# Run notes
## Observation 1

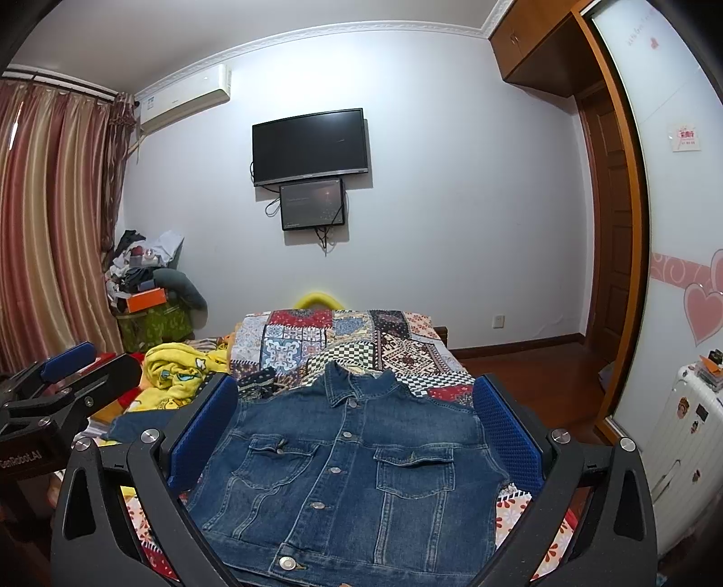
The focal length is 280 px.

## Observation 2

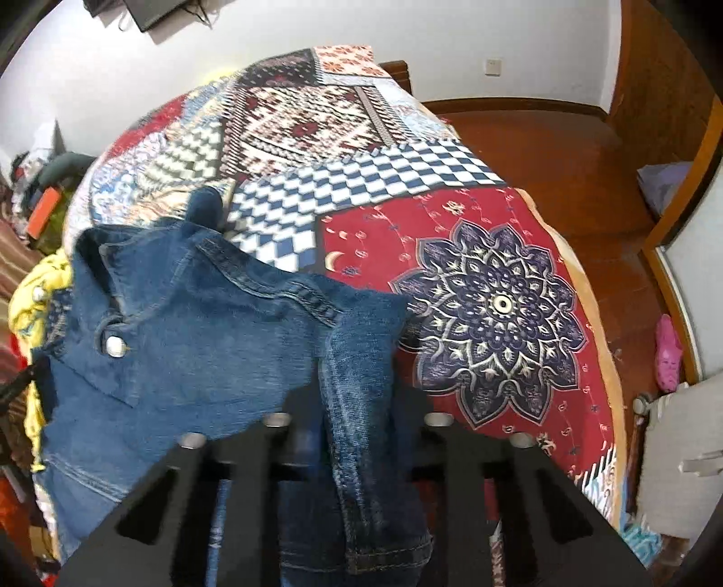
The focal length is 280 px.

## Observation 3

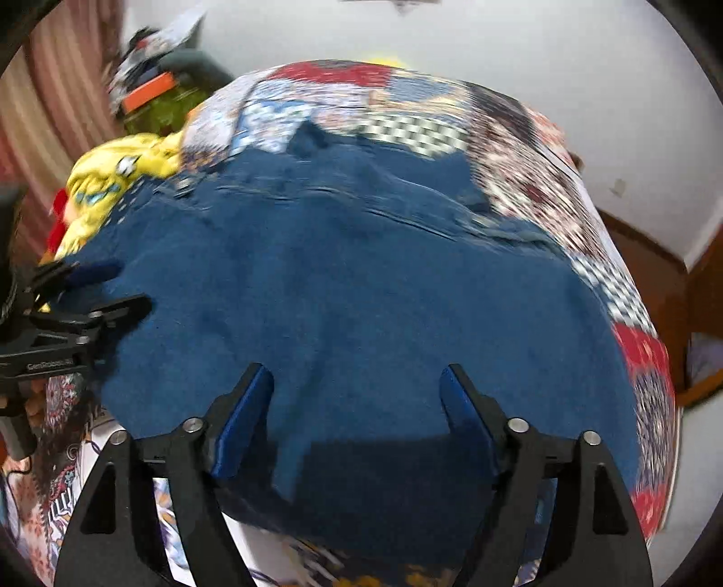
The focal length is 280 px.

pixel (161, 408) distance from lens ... 0.12 m
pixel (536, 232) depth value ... 0.17 m
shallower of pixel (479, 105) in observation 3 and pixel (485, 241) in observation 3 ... pixel (485, 241) in observation 3
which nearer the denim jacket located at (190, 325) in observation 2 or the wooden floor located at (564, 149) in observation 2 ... the denim jacket
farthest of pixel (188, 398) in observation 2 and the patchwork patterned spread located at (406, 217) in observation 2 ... the patchwork patterned spread located at (406, 217) in observation 2
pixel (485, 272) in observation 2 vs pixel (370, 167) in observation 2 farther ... pixel (370, 167) in observation 2
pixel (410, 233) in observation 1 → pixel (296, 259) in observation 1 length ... 0.75 m
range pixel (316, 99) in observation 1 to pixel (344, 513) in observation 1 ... 2.01 m
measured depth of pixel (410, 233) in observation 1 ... 1.69 m
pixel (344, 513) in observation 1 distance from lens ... 0.25 m
